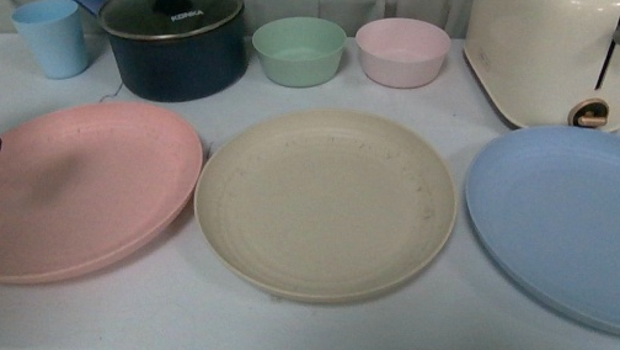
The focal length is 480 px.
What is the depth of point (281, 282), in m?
0.362
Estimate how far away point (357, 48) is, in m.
0.626
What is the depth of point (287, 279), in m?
0.368
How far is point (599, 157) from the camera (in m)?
0.480
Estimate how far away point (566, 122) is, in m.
0.499
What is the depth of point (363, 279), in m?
0.373
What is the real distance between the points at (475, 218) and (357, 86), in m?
0.259
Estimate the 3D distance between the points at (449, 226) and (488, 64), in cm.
25.2
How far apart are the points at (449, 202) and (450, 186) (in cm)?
2.0
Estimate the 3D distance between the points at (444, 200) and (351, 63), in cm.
27.3
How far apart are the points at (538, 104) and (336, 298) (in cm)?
27.6
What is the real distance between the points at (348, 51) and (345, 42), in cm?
1.6
